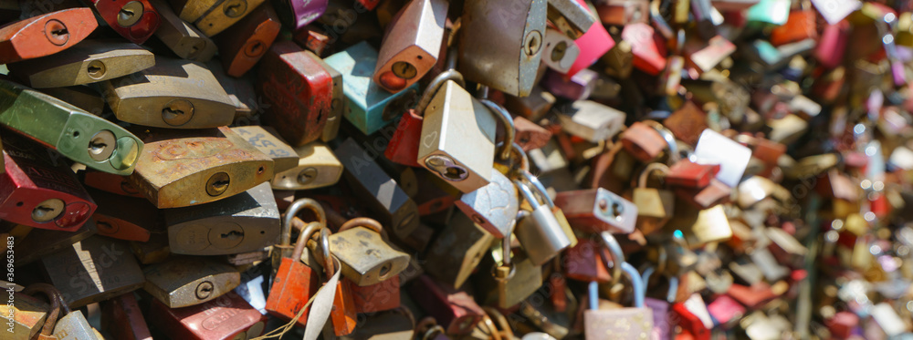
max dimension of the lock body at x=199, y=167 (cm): 5
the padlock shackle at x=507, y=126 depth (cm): 29
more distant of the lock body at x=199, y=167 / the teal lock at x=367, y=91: teal lock
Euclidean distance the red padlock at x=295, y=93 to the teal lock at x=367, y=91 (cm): 3
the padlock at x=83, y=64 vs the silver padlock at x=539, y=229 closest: padlock
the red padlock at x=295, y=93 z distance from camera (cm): 27
